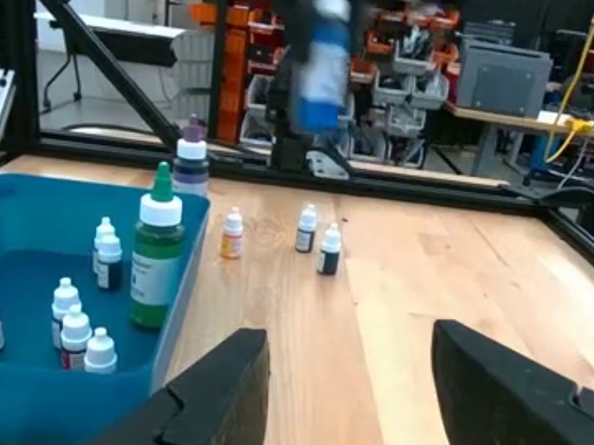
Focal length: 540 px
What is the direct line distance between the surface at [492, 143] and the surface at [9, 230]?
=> about 2358 mm
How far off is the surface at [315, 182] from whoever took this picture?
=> about 735 mm
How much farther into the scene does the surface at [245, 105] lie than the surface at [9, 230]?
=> about 2128 mm
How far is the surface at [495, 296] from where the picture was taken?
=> about 508 mm
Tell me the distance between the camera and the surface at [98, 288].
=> about 421 mm
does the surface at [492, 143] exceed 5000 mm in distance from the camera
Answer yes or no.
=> no
